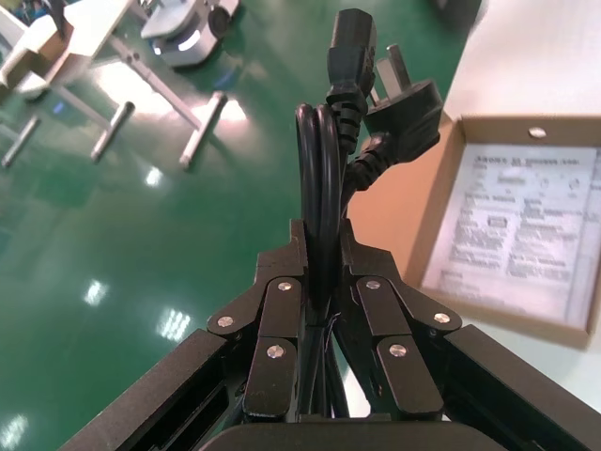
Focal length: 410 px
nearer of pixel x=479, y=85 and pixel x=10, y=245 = Pixel x=479, y=85
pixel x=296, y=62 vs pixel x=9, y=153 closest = Pixel x=296, y=62
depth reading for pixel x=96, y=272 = 1.9 m
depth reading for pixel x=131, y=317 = 1.7 m
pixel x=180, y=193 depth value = 1.9 m
